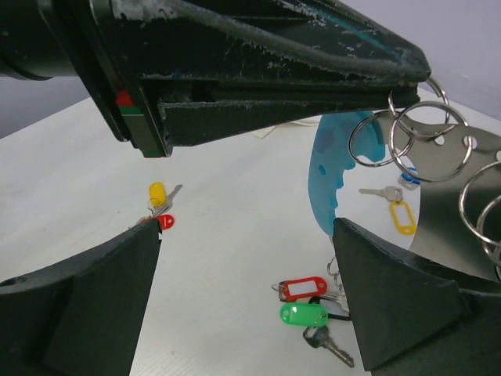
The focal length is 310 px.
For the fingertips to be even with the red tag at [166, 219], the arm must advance 5.8in.
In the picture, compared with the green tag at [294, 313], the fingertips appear higher.
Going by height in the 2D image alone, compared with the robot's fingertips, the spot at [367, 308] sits lower.
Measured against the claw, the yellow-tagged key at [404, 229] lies right.
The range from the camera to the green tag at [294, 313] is 12.4in.
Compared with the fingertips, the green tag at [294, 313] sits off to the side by 1.9in right.
